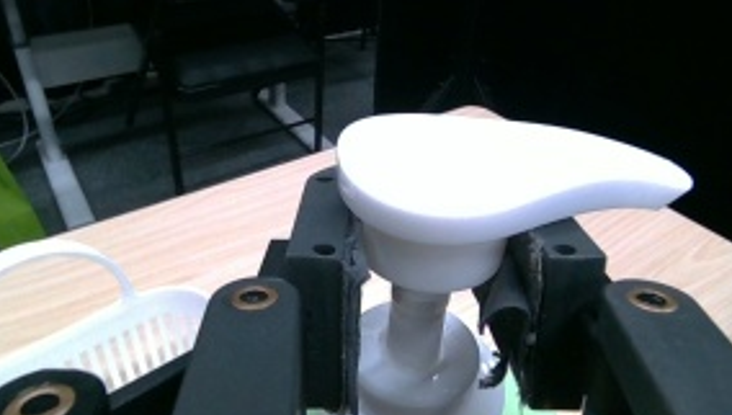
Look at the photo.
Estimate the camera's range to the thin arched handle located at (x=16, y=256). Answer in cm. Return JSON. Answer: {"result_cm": 25.9}
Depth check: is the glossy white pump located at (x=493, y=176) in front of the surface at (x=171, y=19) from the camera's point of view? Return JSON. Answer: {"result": true}
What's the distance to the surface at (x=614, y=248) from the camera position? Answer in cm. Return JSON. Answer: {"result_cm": 53.7}
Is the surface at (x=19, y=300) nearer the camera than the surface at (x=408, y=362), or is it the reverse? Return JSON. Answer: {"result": "surface at (x=408, y=362)"}
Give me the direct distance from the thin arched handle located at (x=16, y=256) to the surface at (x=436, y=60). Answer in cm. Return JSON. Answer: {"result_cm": 147.3}
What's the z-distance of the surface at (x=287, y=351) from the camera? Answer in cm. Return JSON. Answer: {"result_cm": 6.2}
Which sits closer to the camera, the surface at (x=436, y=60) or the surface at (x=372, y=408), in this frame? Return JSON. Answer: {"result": "surface at (x=372, y=408)"}
